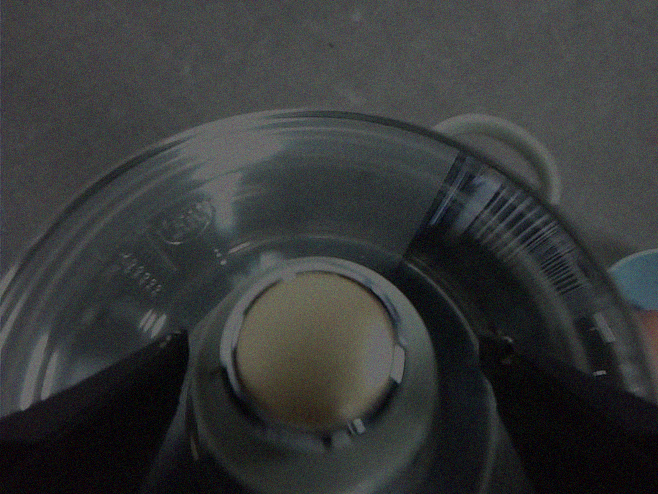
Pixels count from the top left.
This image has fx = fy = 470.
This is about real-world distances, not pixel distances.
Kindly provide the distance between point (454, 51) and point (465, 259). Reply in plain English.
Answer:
Straight line: 252 mm.
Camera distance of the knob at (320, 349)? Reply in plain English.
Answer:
Close to 121 mm.
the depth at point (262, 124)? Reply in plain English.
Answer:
It's about 207 mm away.
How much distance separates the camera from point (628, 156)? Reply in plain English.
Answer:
It's roughly 374 mm from the lens.
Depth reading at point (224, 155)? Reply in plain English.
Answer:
It's 208 mm away.
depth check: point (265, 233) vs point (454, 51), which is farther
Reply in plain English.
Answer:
Point (454, 51) is further.
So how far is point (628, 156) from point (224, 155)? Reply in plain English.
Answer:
Approximately 329 mm.
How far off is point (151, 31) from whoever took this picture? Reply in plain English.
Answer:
Point (151, 31) sits about 401 mm away.
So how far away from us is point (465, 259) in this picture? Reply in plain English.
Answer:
Maybe 230 mm.
